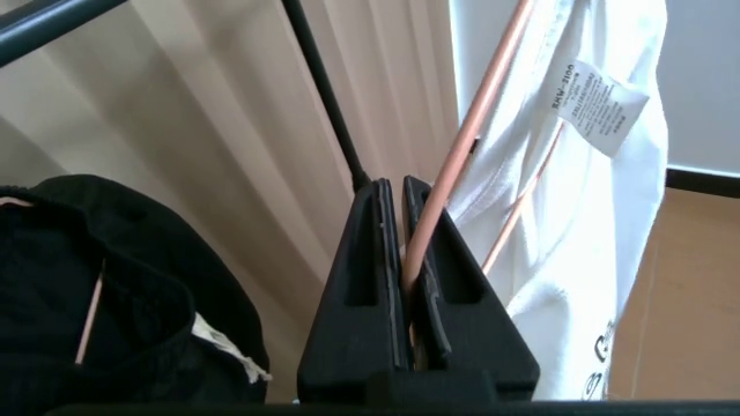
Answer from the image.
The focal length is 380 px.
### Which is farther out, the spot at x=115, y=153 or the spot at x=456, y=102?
the spot at x=456, y=102

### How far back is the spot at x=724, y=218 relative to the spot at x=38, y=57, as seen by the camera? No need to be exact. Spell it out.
seventy-three centimetres

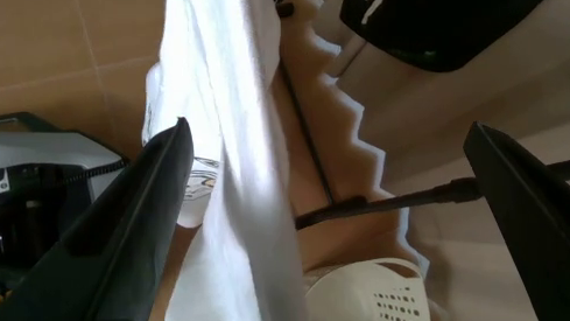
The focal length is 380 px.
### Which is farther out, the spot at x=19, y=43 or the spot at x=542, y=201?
the spot at x=19, y=43

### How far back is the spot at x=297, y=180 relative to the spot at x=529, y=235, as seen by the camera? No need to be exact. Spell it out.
one hundred thirteen centimetres

